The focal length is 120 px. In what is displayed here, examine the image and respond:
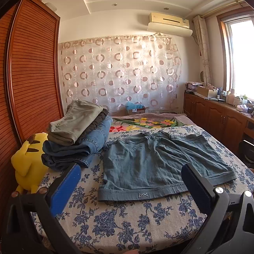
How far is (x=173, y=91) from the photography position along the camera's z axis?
6.942ft

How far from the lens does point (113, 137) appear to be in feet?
1.676

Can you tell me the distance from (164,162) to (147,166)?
5.8cm

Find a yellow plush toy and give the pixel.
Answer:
(28, 162)

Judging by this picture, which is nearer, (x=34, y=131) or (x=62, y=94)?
(x=34, y=131)

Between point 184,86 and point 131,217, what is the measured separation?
2.423 m

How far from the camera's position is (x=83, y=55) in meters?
1.775

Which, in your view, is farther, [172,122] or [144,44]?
[144,44]

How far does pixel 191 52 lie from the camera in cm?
183.1

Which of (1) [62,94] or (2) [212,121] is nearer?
(2) [212,121]

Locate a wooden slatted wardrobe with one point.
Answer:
[15,97]

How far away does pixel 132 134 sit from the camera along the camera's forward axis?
0.536 metres

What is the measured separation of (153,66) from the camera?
1938mm

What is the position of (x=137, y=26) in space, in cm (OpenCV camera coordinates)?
(17.8, -183.8, 162.6)

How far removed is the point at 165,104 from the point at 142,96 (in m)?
0.477

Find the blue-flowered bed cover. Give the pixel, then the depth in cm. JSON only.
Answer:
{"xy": [112, 220], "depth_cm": 18.7}

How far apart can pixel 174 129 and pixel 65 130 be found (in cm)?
47.5

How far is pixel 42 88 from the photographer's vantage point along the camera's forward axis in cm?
84.1

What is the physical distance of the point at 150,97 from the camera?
2.165m

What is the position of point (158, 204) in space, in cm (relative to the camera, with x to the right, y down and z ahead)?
(6.7, 17.0, 21.8)
